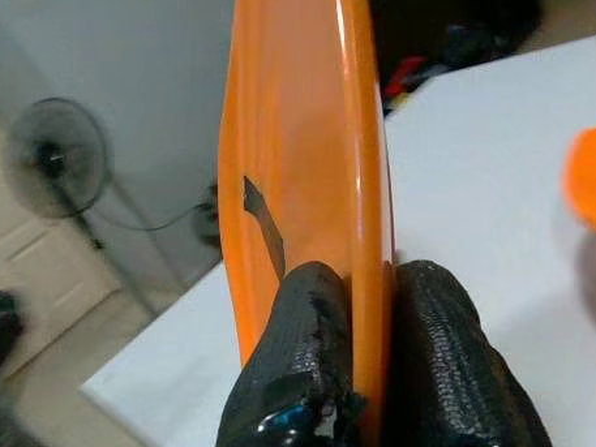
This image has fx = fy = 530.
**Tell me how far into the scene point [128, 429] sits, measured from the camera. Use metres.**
0.414 metres from the camera.

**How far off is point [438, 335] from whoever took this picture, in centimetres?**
It's about 6.6 centimetres away.

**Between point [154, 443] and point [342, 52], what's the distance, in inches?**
14.7 inches or so.

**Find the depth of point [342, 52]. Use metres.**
Maybe 0.077 metres.

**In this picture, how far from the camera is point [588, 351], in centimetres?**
26.6 centimetres.

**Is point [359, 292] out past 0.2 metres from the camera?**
No.

